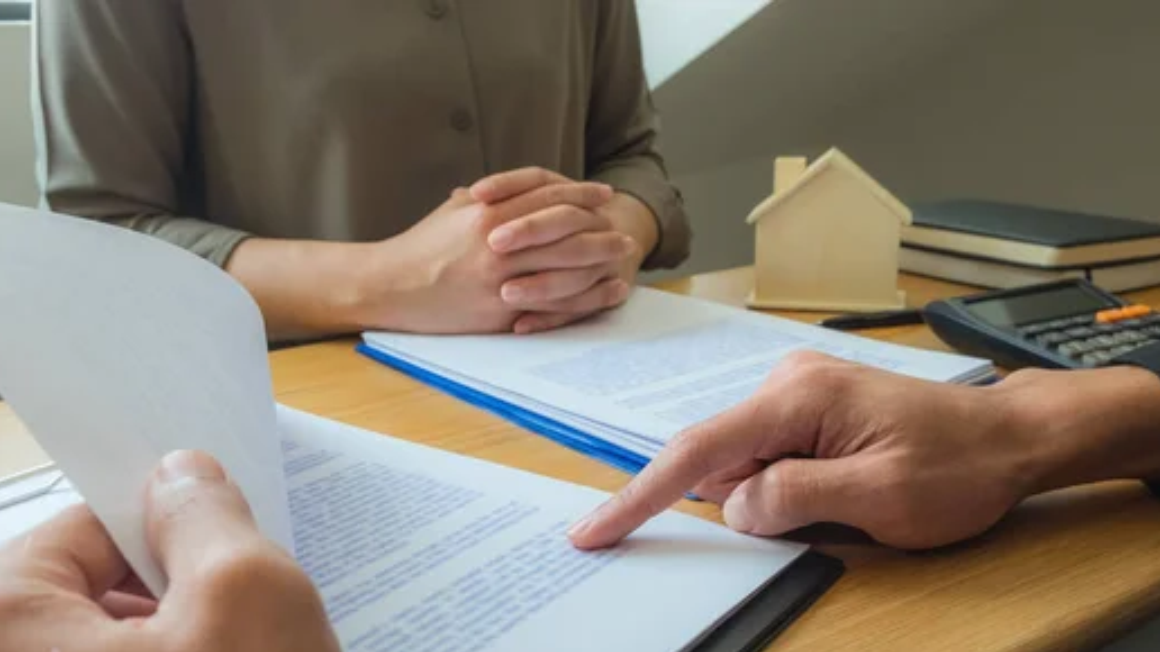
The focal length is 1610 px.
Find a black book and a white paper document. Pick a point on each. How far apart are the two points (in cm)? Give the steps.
Black book: at (1039, 234), depth ~ 98.3 cm
White paper document: at (648, 365), depth ~ 78.0 cm
Difference across the image ~ 26.3 cm
Depth difference = 98.3 - 78.0 = 20.3 cm
Straight-line distance = sqrt(difference across the image**2 + depth difference**2) = sqrt(26.3**2 + 20.3**2) = 33.2 cm
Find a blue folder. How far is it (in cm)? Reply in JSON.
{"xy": [518, 414], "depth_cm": 73.9}
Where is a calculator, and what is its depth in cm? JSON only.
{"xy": [1050, 327], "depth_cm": 80.3}
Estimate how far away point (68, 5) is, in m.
0.881
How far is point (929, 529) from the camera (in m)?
0.593
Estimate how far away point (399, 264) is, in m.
0.860
